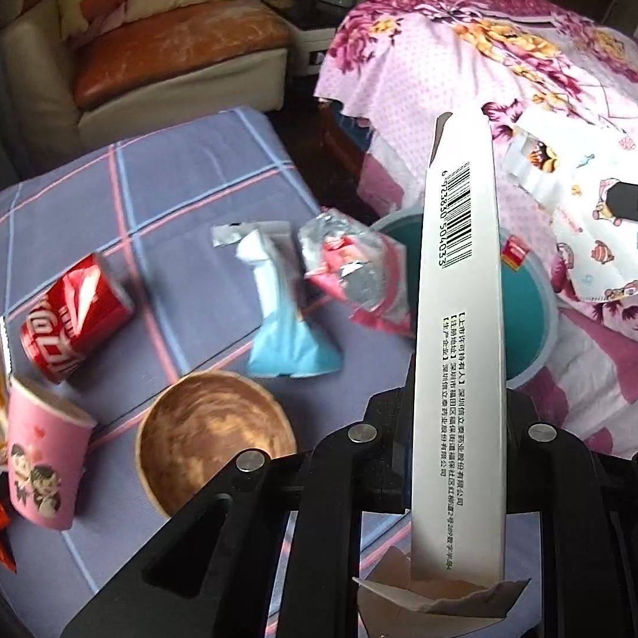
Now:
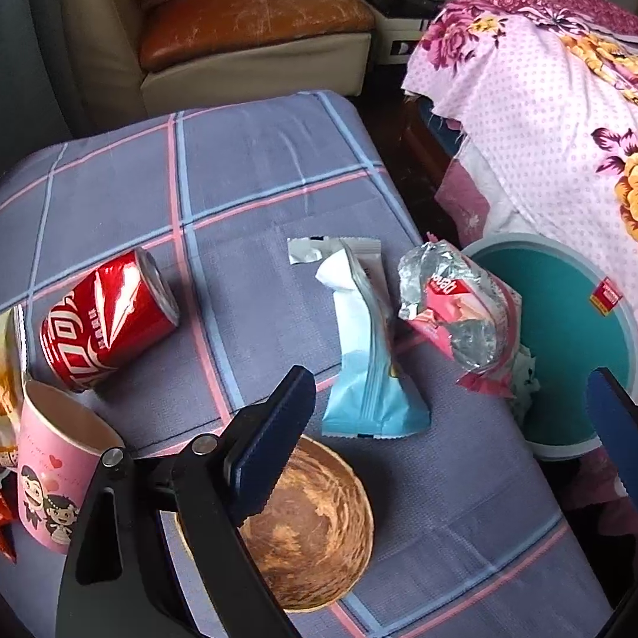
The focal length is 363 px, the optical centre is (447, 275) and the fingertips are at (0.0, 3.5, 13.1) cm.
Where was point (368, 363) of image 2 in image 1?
[277, 312]
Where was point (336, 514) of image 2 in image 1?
[269, 448]
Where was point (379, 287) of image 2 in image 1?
[287, 256]
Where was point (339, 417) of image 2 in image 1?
[261, 361]
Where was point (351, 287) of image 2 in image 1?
[264, 258]
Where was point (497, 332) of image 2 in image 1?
[378, 272]
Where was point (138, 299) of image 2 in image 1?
[100, 290]
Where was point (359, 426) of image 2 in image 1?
[277, 366]
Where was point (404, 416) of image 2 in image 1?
[314, 356]
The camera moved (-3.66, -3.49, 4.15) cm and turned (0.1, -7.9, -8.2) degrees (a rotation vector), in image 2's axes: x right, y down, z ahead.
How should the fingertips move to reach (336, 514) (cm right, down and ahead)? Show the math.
Same point in image 1: (269, 448)
Lens distortion: too large to triangulate
Depth ≈ 15.4 cm
Right of the camera ≈ -5.8 cm
Down from the camera ≈ 12.5 cm
From the fingertips = (right, down, depth) - fingertips = (-5.8, 12.5, 15.4) - (0.0, 3.5, 13.1) = (-5.8, 9.0, 2.3) cm
If I closed now, would that point be between the fingertips? no
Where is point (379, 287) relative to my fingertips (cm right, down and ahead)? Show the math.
Same point in image 1: (287, 256)
Lens distortion: small
With the camera's turn undone = (287, 256) rotated by (-0.1, 7.9, 8.2) degrees = (348, 239)
Disparity in y = 239 - 287 = -48 px
Pixels from centre = 239 - 275 = -36 px
Depth = (focal length * move down - pixels from centre * move ahead) / disparity = (363 * (-3.49) - (-36) * 4.15) / (-48) = (-1266.87 - (-149.4)) / (-48) = -1117.47 / (-48) = 23.3 cm
Right of the camera = (x - centre x) * depth / focal length = (379 - 447) * 23.3 / 363 = -4.4 cm
Down from the camera = (y - centre y) * depth / focal length = (287 - 275) * 23.3 / 363 = 0.8 cm
From the fingertips = (right, down, depth) - fingertips = (-4.4, 0.8, 23.3) - (0.0, 3.5, 13.1) = (-4.4, -2.7, 10.2) cm
If I closed now, would that point be between the fingertips? no
